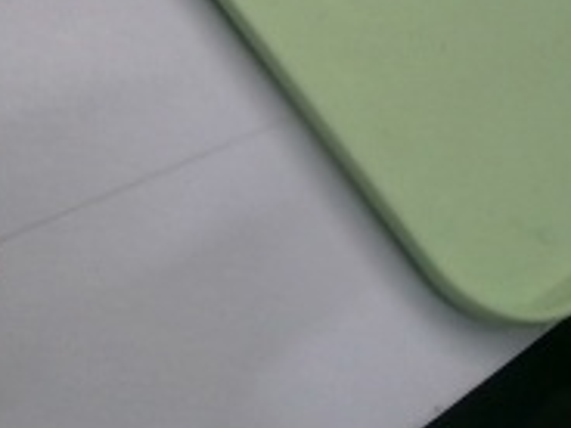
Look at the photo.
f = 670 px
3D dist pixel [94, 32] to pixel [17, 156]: 5.9cm
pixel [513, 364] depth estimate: 22.3cm
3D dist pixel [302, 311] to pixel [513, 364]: 7.5cm
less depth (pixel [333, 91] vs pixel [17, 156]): pixel [17, 156]
